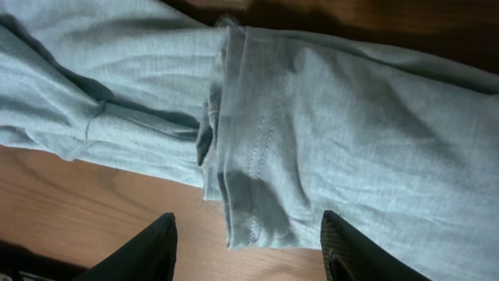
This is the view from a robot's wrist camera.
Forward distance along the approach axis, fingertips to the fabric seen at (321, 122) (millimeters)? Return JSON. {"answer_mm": 53}
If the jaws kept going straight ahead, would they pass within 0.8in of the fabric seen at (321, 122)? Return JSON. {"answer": false}
